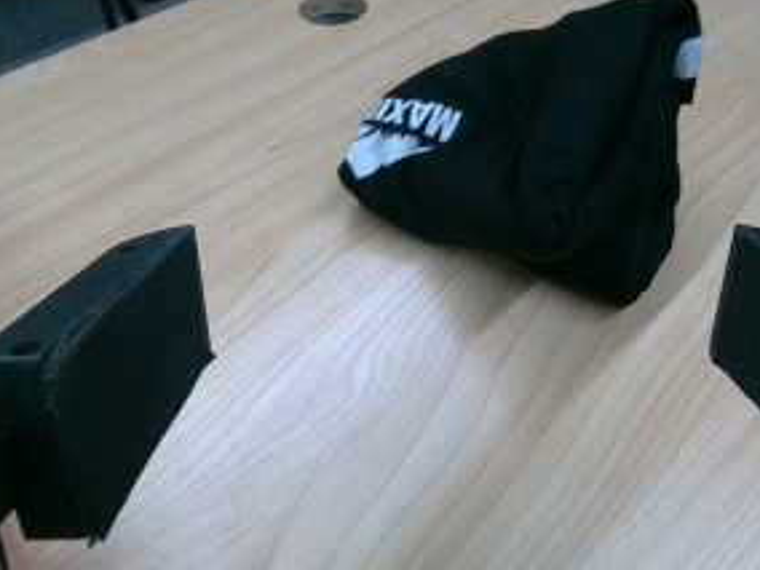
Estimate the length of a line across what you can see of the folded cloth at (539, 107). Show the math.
Physical size ≈ 11.0 cm
Endpoints: (490, 251), (573, 11)
Size in pixels = √((573 − 490)² + (251 − 11)²) = 254 px
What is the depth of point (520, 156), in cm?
21.7
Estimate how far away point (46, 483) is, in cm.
6.5
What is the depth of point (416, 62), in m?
0.38
